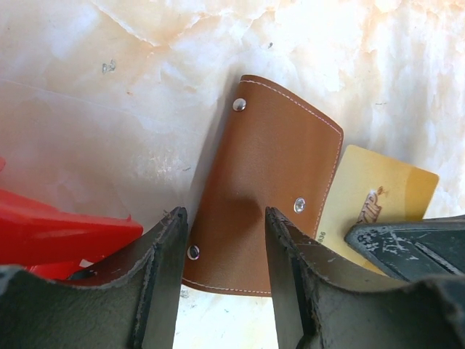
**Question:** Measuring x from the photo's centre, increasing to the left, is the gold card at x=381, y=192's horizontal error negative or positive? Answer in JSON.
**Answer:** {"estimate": "negative"}

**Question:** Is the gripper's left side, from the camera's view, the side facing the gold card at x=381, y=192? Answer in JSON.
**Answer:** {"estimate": "no"}

